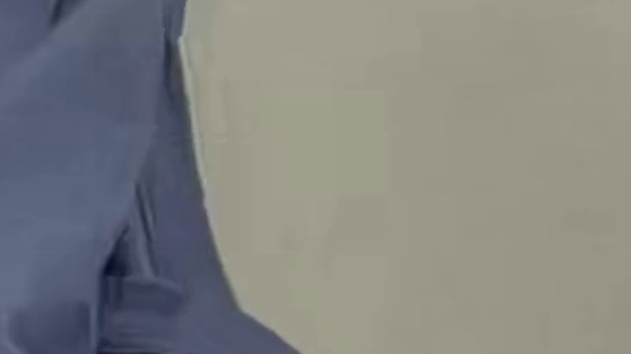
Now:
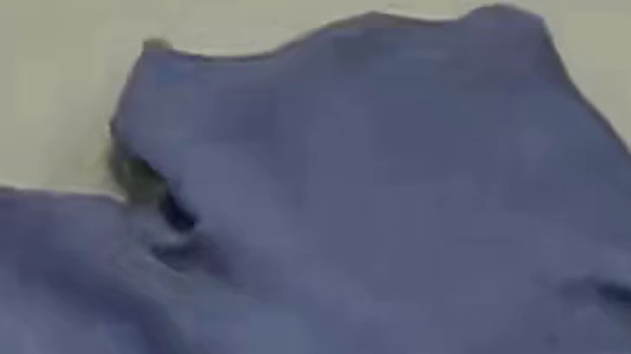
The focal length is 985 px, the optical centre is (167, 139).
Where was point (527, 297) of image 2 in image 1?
out of view
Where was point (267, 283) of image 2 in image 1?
out of view
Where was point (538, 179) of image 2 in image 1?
out of view
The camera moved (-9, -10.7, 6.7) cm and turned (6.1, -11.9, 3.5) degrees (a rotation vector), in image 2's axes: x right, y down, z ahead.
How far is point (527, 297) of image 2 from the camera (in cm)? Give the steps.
Same point in image 1: out of view, so can't triangulate
Depth by eye ≈ 28.1 cm
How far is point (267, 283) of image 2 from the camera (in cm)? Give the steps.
Same point in image 1: out of view, so can't triangulate
Depth by eye ≈ 28.4 cm
